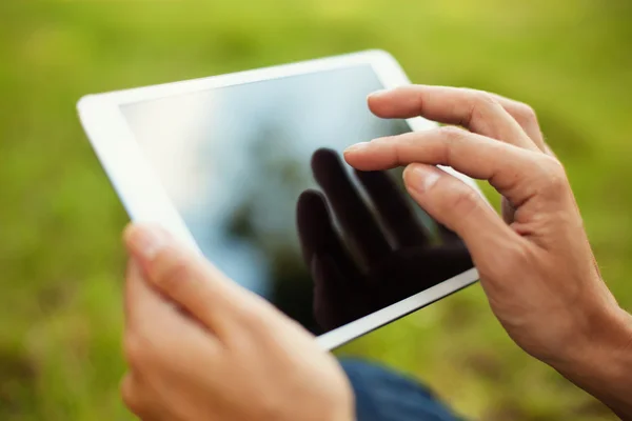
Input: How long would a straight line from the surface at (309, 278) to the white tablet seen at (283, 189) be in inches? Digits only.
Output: 1.9
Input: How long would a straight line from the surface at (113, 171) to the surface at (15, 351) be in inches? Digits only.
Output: 9.9
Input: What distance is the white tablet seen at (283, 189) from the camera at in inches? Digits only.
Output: 17.1
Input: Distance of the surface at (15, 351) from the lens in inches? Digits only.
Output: 22.6
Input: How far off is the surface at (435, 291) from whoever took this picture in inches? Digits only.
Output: 17.1
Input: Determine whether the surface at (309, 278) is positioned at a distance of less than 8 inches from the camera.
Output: no
